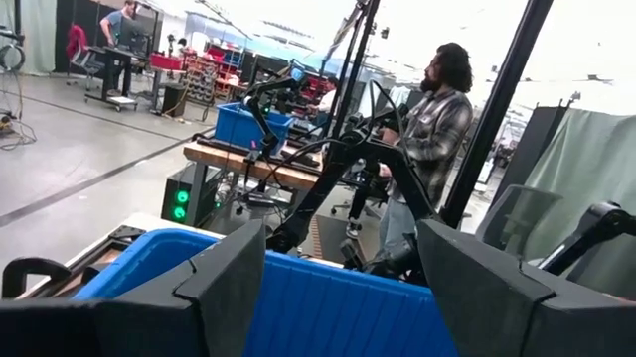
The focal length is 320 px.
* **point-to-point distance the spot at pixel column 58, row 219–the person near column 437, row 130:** 2.61 m
